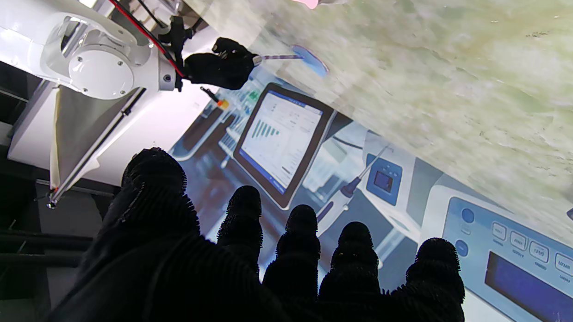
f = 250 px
what is distance between the point at (358,172) and the point at (556,204)
[cm] A rough figure will do. 44cm
Give me the direct distance from the point at (551,251) to the point at (30,295). [cm] A rough figure will do. 326cm
Which lies at a shorter distance from the camera: the point at (551,251) or the point at (358,172)? The point at (551,251)
which one closer to camera, the point at (556,204) or the point at (30,295)? The point at (556,204)
Distance of the point at (438,225) from the lens? [cm] A rough figure will do. 58cm
I'm checking: the point at (65,185) further than 190cm from the camera? Nope
What's the camera's distance to the point at (19,231)? [cm] A rough figure will do. 213cm
